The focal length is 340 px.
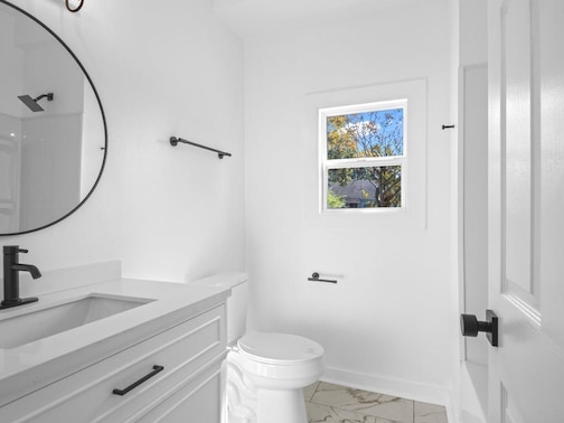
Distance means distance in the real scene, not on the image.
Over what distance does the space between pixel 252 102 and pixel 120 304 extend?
1864 millimetres

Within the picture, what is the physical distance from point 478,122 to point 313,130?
112 cm

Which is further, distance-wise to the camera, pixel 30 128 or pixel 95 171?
pixel 95 171

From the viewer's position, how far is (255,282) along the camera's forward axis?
259cm

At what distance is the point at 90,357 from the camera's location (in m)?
0.72

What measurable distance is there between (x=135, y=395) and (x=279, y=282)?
1711 millimetres

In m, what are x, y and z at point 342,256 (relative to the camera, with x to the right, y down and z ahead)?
(0.42, 0.31, 2.35)

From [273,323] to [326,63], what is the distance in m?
1.92

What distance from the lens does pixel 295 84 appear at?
8.14 ft

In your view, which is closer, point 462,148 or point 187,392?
point 187,392

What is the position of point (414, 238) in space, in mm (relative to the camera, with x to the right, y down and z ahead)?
(847, 177, 2188)

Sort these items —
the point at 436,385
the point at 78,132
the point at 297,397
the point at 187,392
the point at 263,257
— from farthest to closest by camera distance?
the point at 263,257 → the point at 436,385 → the point at 297,397 → the point at 78,132 → the point at 187,392

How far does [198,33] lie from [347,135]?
3.87 ft

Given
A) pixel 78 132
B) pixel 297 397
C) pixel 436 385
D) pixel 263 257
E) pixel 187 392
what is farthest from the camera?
pixel 263 257

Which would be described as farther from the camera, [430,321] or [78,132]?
[430,321]

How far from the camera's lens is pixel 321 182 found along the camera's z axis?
2.45 meters

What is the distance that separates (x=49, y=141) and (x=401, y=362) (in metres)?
2.27

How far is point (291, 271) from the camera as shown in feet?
8.15

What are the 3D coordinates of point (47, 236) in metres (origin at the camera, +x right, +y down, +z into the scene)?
(-0.86, 0.09, 1.23)

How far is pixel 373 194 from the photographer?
2353mm

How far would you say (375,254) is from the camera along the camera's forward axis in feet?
7.46

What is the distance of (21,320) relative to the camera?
0.99 metres

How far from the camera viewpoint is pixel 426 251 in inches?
85.1
